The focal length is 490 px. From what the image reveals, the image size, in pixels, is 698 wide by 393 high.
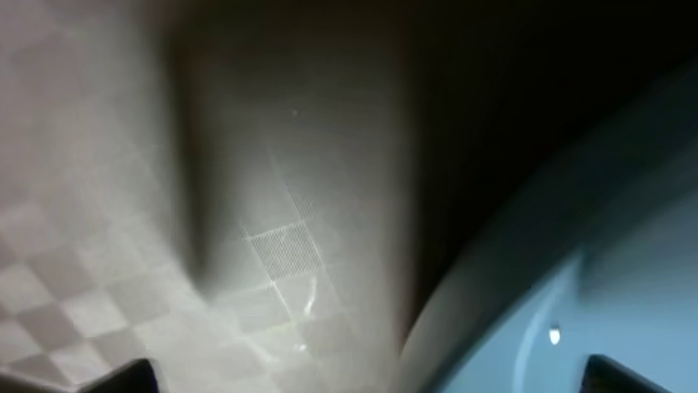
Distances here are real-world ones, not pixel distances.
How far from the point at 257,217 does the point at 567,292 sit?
0.071 meters

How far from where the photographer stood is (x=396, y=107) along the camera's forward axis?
0.309 feet

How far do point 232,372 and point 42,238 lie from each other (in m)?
0.054

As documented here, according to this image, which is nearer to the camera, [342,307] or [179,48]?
[179,48]

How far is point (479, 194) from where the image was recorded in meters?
0.102

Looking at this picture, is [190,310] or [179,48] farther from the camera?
[190,310]

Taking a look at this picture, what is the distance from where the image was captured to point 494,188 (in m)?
0.101

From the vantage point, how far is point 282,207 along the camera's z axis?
0.103 metres

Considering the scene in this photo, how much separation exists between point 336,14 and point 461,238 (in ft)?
0.172

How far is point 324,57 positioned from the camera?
0.090 meters

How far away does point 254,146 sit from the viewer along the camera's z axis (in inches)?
3.83

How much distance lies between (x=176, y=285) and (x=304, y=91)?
0.176 feet

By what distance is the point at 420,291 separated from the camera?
0.366ft

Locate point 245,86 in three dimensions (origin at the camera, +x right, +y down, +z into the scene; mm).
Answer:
(-19, -20, 92)

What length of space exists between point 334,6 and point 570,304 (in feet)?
0.270

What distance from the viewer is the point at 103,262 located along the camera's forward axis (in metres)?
0.108

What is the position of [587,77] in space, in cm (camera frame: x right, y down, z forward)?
(4.5, -2.2, 9.2)

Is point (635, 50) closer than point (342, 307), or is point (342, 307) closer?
point (635, 50)

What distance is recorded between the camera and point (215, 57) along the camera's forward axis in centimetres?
9.0

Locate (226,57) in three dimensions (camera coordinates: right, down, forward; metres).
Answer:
(-0.022, -0.025, 0.090)

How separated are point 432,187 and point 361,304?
1.30 inches
